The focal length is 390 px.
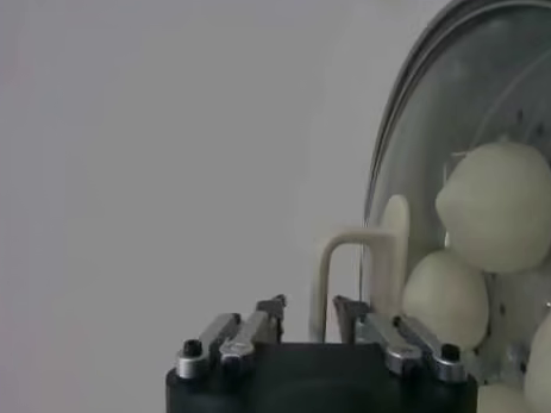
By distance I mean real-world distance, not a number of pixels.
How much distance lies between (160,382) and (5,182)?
342 mm

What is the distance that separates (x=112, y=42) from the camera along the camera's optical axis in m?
0.505

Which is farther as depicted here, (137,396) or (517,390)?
(137,396)

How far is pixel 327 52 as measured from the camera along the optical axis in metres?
0.512

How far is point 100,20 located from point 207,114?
0.567 ft

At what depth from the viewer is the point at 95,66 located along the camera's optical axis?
1.669 feet

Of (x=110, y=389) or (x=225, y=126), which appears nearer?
(x=225, y=126)

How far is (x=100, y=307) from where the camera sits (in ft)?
1.827

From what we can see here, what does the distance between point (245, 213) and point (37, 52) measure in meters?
0.337

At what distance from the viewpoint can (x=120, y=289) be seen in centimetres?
55.5

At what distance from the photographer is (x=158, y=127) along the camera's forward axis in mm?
524

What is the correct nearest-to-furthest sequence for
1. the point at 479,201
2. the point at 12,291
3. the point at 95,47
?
the point at 479,201
the point at 95,47
the point at 12,291

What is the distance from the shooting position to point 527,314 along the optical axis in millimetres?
228

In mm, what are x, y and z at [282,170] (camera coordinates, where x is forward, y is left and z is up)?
(541, -11, 49)

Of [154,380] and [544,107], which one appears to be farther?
[154,380]

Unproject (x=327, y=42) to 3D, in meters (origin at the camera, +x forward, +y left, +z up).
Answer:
(0.511, -0.069, 0.215)

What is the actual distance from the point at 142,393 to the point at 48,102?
1.366 ft

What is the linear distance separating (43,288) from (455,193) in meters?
0.545

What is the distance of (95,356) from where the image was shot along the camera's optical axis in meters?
0.561

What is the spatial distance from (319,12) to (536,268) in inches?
16.45

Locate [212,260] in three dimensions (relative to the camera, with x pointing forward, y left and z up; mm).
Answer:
(554, 87, -75)

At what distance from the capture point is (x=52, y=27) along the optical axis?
50.6 cm

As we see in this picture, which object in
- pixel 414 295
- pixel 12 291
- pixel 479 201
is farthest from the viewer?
pixel 12 291
